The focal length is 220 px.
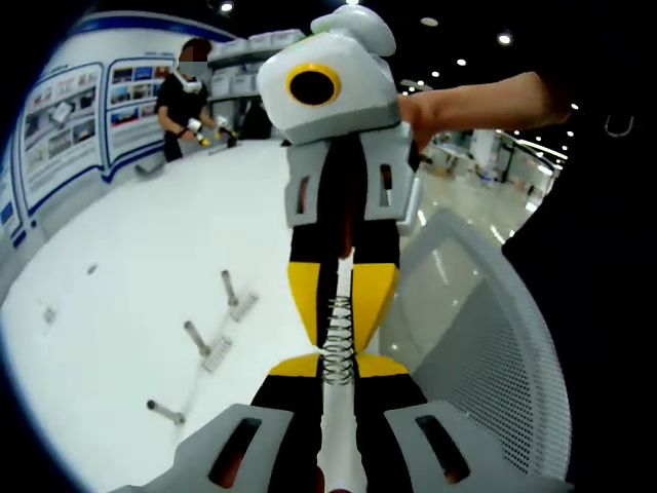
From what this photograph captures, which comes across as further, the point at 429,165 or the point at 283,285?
the point at 429,165

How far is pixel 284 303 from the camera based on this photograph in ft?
0.985

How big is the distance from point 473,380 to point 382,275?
0.176 meters

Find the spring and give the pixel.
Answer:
(338,345)

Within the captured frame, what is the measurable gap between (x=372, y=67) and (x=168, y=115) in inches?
59.19

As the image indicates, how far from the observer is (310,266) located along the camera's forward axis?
4.49 inches

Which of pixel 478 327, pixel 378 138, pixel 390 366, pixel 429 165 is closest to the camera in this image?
pixel 390 366

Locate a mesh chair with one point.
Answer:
[482,339]

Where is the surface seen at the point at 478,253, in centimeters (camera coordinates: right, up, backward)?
(17.8, -0.2, -22.1)

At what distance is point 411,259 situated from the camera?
0.339 metres

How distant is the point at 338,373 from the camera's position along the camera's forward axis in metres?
0.103

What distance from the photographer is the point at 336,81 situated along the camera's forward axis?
8.1 centimetres

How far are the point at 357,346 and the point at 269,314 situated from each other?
0.208 m

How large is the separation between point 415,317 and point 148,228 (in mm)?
616

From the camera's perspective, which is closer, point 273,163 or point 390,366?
point 390,366

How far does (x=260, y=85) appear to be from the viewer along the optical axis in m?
0.088

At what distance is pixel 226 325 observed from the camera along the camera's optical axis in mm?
254

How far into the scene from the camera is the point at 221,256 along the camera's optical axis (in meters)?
0.365

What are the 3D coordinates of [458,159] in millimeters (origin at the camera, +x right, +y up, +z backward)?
(3277, 2375, -4598)
